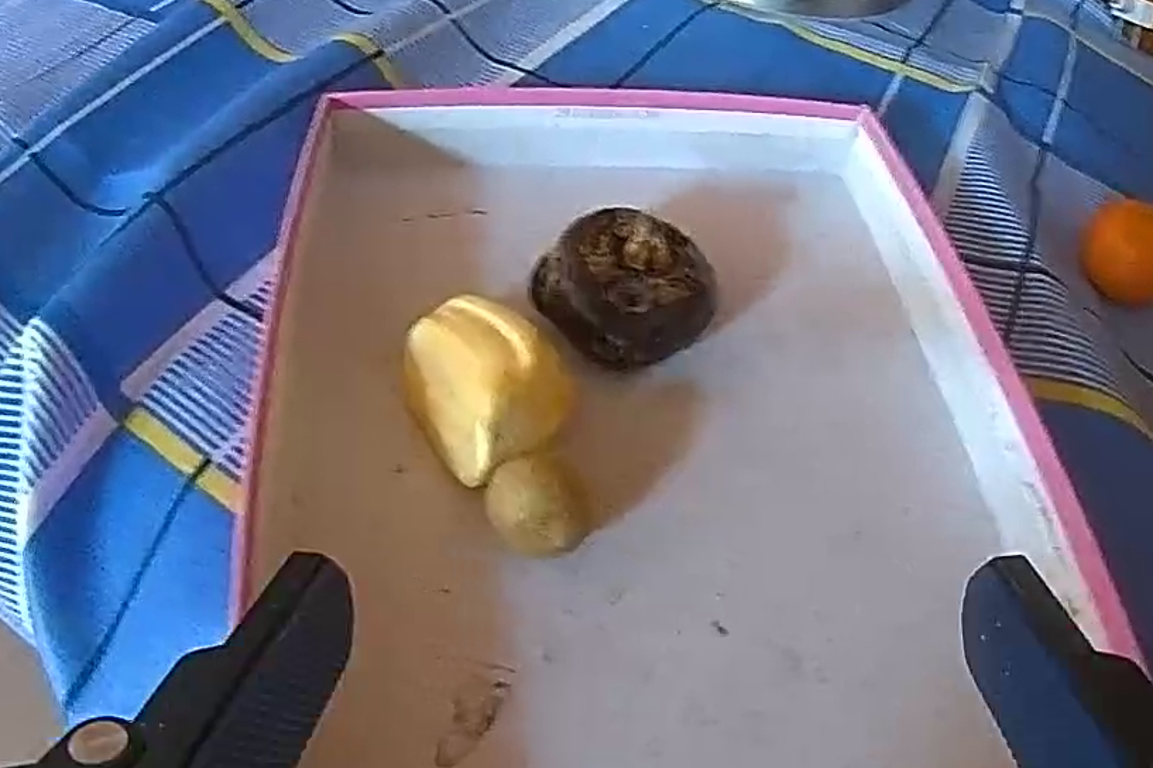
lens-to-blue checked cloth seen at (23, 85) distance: 286 mm
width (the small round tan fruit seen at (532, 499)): 21 mm
